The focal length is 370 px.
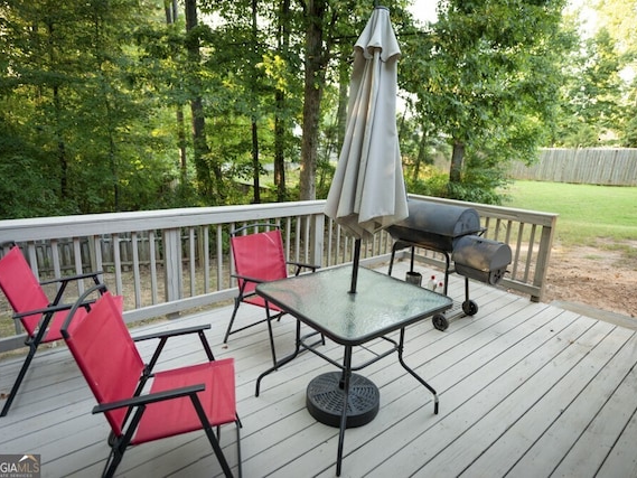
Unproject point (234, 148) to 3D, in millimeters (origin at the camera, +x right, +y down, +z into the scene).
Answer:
(-1875, -2030, 8388)

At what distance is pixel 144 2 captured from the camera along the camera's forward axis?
26.7ft

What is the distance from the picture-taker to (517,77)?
804cm

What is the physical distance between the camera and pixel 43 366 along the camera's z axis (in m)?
2.69

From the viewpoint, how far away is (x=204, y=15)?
7988 mm

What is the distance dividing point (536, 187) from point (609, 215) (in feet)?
18.5

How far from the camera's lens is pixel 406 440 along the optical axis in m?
2.07

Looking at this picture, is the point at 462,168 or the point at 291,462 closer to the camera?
the point at 291,462

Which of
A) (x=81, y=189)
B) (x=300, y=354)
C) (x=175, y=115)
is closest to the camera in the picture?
(x=300, y=354)

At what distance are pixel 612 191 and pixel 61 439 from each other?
56.4 ft

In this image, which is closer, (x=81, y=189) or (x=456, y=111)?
(x=456, y=111)

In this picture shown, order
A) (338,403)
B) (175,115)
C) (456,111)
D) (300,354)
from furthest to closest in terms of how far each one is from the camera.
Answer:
(175,115), (456,111), (300,354), (338,403)

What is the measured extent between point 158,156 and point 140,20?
2.52 meters

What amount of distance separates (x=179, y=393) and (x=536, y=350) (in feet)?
9.66

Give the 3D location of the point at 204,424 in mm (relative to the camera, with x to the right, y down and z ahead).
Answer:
(-432, 704, 1422)

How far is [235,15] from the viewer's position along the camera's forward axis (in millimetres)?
7522

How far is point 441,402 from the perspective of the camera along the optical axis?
2.41 metres

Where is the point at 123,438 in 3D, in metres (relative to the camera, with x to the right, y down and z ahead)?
(-0.73, 0.74, 1.41)

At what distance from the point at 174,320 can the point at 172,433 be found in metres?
2.11

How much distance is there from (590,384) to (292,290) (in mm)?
2288

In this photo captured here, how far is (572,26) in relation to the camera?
11.8m

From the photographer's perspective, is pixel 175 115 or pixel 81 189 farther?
pixel 175 115

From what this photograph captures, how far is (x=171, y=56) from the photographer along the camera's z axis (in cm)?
674
